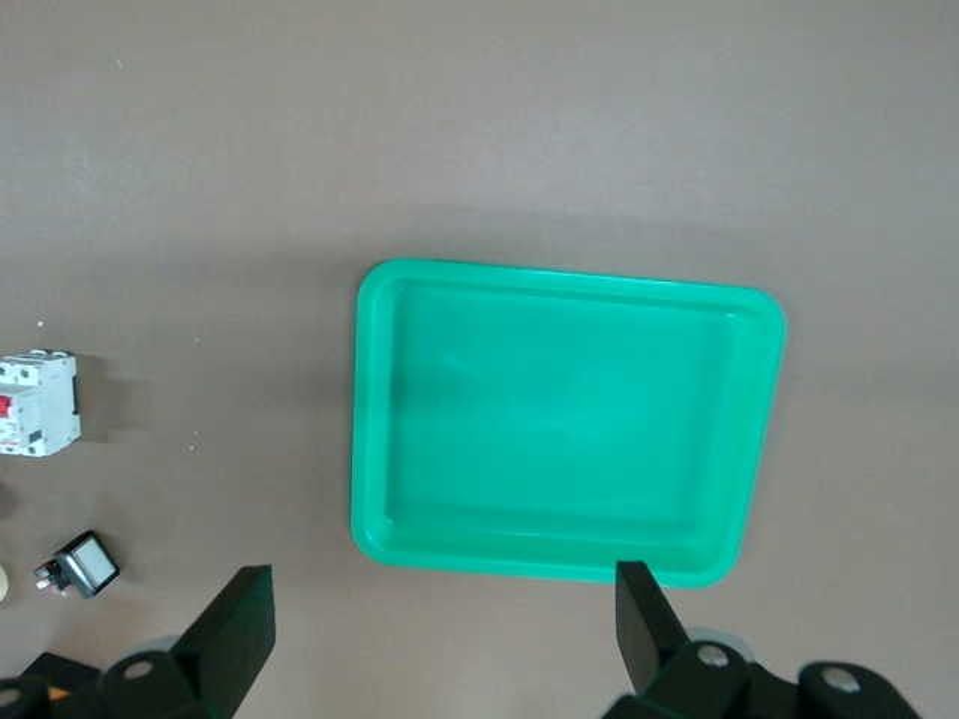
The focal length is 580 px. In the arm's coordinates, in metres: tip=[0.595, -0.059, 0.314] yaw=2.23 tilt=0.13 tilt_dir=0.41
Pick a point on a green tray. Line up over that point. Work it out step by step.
Green tray: at (558, 426)
Spot straight below the gripper: (477, 341)
Error right in the picture ≈ 0.067 m
Error up in the picture ≈ -0.075 m
Picture right, in the arm's axes = (cos(yaw), sin(yaw)) = (cos(2.23), sin(2.23)) = (-0.612, 0.790)
Picture up, in the arm's axes = (-sin(yaw), cos(yaw)) = (-0.790, -0.612)
Move = error right × picture right + error up × picture up = 0.067 × (-0.612, 0.790) + (-0.075) × (-0.790, -0.612) = (0.018, 0.099) m
New position = tip + move = (0.595, -0.059) + (0.018, 0.099) = (0.613, 0.040) m
Length of the move = √(0.018² + 0.099²) = 0.101 m
Lined up to begin with (within 0.02 m)? 0.101 ≥ 0.02, so no
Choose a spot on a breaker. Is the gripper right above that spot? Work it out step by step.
Breaker: at (38, 397)
Spot straight below the gripper: (477, 341)
Error right in the picture ≈ -0.342 m
Error up in the picture ≈ -0.031 m
Picture right, in the arm's axes = (cos(yaw), sin(yaw)) = (cos(2.23), sin(2.23)) = (-0.612, 0.790)
Picture up, in the arm's axes = (-sin(yaw), cos(yaw)) = (-0.790, -0.612)
Move = error right × picture right + error up × picture up = -0.342 × (-0.612, 0.790) + (-0.031) × (-0.790, -0.612) = (0.234, -0.251) m
New position = tip + move = (0.595, -0.059) + (0.234, -0.251) = (0.829, -0.310) m
Length of the move = √(0.234² + (-0.251)²) = 0.343 m
Lined up (within 0.02 m)? 0.343 ≥ 0.02, so no
